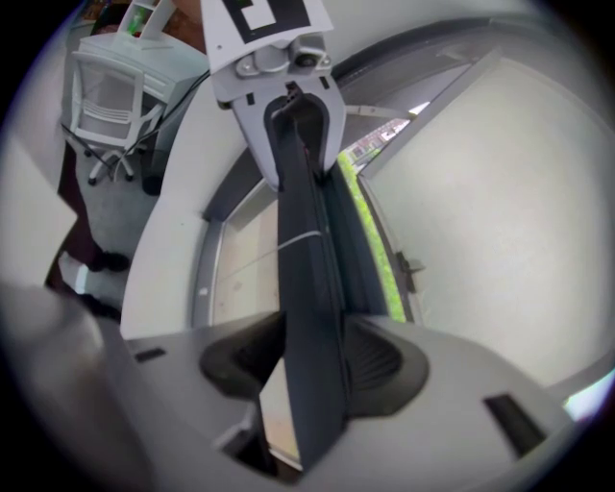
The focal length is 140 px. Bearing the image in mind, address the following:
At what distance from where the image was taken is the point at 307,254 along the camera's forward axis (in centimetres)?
14.0

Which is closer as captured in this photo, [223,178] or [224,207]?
[223,178]

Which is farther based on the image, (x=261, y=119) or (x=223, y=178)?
(x=223, y=178)

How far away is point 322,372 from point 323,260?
4.11 inches

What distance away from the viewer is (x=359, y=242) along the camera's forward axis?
0.395ft

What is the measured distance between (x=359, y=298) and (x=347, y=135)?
562mm

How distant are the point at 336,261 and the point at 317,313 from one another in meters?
0.05

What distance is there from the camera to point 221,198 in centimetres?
62.4

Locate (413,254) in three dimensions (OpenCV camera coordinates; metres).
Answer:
(0.280, 0.035, 0.341)

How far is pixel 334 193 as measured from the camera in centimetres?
14.9

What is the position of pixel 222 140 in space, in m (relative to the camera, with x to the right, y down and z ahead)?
(-0.310, -0.357, 0.406)

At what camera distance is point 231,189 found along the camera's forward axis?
1.927 ft

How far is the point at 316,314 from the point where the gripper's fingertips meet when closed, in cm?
2.3

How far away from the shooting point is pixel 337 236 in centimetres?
13.4

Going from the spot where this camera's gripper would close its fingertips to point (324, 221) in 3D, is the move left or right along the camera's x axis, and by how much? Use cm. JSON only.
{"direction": "right", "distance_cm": 2.2}

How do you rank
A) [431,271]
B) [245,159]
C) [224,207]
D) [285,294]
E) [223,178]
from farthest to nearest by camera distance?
[224,207], [223,178], [245,159], [431,271], [285,294]

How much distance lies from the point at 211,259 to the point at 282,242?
0.66 m

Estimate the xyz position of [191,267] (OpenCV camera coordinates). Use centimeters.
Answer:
(-58.4, 13.0, 59.3)

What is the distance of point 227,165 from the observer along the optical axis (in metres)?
0.50

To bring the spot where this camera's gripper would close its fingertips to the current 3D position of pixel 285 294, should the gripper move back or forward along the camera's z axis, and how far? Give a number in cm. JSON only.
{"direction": "forward", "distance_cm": 4.3}

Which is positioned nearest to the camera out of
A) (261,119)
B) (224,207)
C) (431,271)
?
(261,119)

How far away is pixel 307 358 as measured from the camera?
4.57 inches

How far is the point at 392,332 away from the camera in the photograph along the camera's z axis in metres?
0.06

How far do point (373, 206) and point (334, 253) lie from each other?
15.31 inches

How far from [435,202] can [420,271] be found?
0.19 meters

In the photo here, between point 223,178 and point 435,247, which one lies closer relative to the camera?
point 435,247

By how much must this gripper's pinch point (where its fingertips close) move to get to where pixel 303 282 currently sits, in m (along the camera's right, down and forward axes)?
(0.000, -0.012, 0.032)
